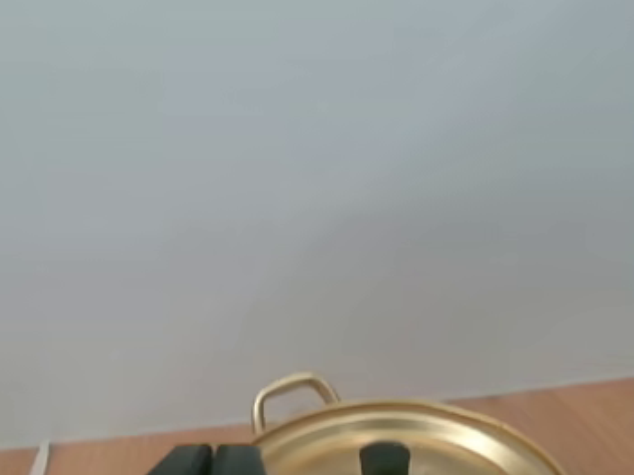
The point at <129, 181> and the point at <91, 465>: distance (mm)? 202mm.
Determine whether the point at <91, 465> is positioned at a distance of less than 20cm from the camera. No.
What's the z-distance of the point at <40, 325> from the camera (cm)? 48.2cm.
